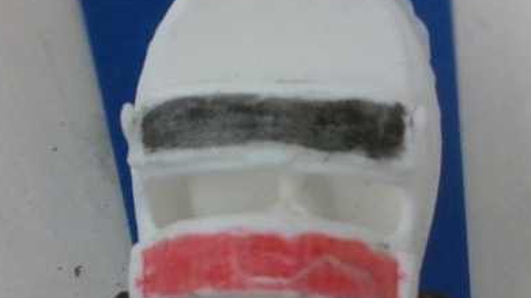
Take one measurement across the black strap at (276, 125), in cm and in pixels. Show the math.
True size ≈ 4.2 cm
Opposite edges: (142, 122), (404, 129)
Apparent size = √((404 - 142)² + (129 - 122)²) = 262 px
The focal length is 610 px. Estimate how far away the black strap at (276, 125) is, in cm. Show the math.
Distance from the camera = focal length · true size / apparent size = 610 · 4.2 / 262 = 9.8 cm
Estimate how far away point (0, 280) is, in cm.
16.6
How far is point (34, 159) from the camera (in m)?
0.16
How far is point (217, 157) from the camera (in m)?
0.10
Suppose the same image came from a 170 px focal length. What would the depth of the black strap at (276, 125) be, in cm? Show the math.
Distance from the camera = focal length · true size / apparent size = 170 · 4.2 / 262 = 2.7 cm
